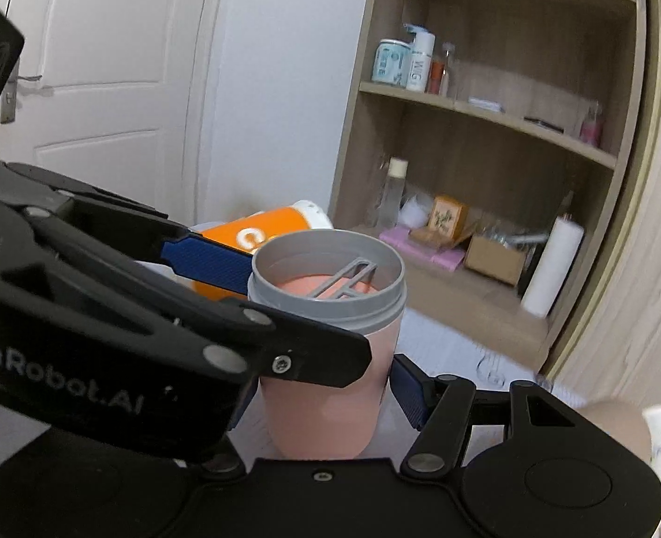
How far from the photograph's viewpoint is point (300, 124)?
107.8 centimetres

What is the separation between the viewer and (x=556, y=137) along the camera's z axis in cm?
42.3

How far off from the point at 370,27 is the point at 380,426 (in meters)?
0.64

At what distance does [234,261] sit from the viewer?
0.15 meters

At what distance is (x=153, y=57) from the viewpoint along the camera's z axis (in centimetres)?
95.7

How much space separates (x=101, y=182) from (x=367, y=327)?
4.100 feet

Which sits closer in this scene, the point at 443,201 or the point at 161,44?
the point at 443,201

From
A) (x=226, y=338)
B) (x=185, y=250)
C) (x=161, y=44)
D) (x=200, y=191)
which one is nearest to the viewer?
(x=226, y=338)

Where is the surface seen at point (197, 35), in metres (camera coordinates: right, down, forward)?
(-0.501, -0.906, 1.052)

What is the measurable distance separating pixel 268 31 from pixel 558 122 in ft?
3.20

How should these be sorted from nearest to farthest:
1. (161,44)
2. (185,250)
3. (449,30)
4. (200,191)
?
(185,250)
(449,30)
(161,44)
(200,191)

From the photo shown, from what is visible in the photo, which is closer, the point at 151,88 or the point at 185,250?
the point at 185,250

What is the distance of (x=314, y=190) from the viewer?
1.13m

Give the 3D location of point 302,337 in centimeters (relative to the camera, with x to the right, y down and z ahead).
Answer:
(-0.7, 1.6, 8.2)

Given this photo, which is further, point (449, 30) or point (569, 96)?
point (449, 30)

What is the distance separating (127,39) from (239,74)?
45.8cm

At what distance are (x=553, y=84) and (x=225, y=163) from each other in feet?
3.86

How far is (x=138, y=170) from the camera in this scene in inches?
44.17

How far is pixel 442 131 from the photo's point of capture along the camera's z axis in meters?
0.76

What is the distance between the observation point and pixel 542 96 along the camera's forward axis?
608mm

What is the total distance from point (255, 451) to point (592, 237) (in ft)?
1.78

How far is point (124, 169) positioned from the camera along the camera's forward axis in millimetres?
1063

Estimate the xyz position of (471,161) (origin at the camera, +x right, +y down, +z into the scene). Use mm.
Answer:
(334, -256, 750)
